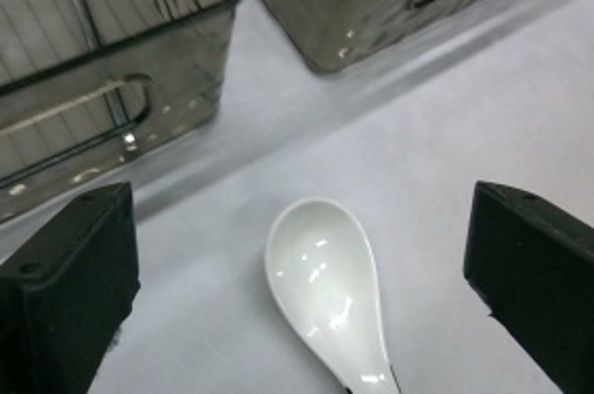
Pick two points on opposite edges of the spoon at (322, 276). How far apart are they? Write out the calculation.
True size ≈ 7.4 cm
Edge pixels: (304, 199), (350, 393)
Apparent size = √((350 - 304)² + (393 - 199)²) = 199 px
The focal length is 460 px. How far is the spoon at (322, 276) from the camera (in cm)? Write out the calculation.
Distance from the camera = focal length · true size / apparent size = 460 · 7.4 / 199 = 17.1 cm
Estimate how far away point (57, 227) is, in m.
0.078
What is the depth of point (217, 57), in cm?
14.9
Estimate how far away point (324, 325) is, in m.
0.174
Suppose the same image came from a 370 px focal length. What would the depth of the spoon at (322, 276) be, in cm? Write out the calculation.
Distance from the camera = focal length · true size / apparent size = 370 · 7.4 / 199 = 13.8 cm
